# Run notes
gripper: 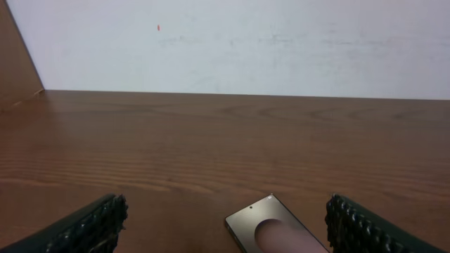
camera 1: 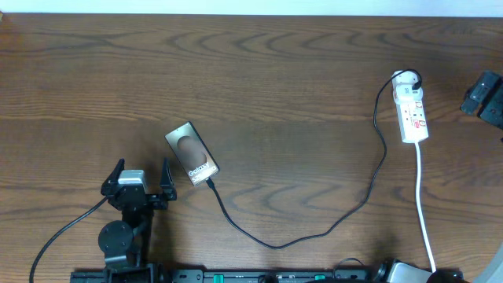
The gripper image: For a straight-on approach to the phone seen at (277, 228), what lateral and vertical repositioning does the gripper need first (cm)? Right 5.9 centimetres and down 14.8 centimetres
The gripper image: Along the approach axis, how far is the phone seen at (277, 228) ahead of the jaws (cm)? 11.3 centimetres
